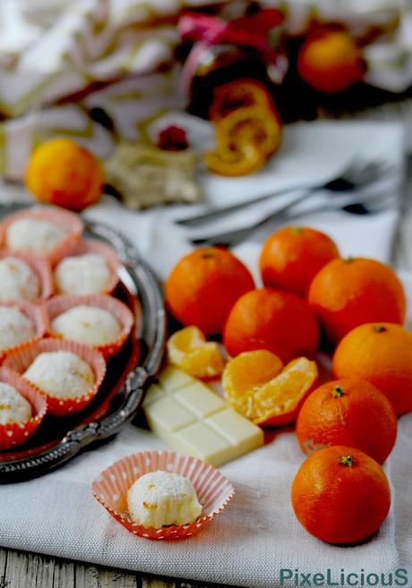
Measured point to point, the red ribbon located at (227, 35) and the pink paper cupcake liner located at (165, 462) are 416 mm apart.
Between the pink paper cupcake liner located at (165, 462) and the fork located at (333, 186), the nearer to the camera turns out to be the pink paper cupcake liner.
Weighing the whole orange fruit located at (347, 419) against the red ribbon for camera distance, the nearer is the whole orange fruit.
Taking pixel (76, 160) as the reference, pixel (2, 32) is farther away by 156 mm.
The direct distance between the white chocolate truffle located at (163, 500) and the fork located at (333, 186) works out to 370 mm.
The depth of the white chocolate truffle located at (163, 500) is 593 mm.
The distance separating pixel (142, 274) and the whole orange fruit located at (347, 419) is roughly 199 mm.
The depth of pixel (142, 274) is 773 mm.
